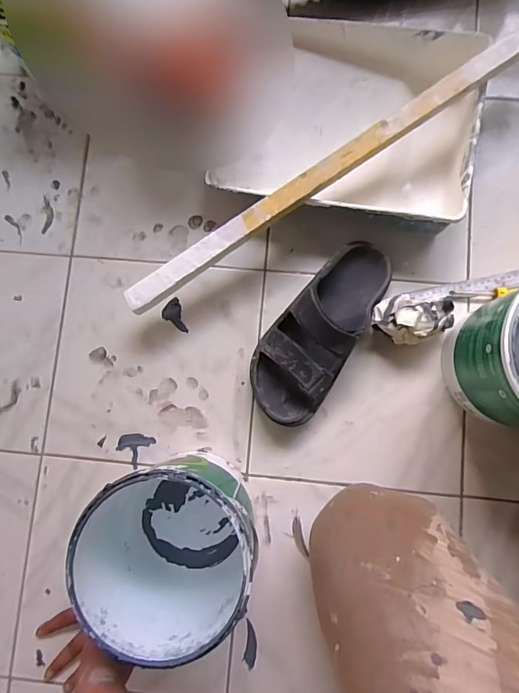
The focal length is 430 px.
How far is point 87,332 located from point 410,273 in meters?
0.495

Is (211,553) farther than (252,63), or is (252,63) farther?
(252,63)

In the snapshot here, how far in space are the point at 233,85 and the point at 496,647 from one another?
2.677 feet

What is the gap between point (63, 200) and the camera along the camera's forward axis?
67.5cm

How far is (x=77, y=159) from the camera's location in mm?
680

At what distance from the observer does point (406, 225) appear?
613mm

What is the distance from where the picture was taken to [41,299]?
2.154 feet

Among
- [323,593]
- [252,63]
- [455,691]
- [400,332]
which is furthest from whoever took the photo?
[252,63]

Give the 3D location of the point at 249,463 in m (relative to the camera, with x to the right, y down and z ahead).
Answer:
(-0.014, 0.169, 0.624)

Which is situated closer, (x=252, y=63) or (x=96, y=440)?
(x=96, y=440)

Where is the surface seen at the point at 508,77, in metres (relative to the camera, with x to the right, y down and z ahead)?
(0.384, -0.414, 0.665)

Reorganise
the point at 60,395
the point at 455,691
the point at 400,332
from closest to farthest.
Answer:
1. the point at 455,691
2. the point at 400,332
3. the point at 60,395

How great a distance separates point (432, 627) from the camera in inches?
15.49

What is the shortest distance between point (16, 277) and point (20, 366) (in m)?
0.138

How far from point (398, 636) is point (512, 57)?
0.698 meters

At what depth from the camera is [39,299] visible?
2.160ft

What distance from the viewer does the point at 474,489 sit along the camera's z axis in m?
0.603

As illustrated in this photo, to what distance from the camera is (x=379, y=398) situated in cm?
62.4

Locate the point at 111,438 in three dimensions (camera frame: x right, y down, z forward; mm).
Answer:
(-220, 137, 640)

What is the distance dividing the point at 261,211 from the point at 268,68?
0.336 metres

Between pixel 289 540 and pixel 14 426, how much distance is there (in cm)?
44.0

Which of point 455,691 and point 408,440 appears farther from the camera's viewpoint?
point 408,440

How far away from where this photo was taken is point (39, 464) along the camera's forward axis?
0.641 metres
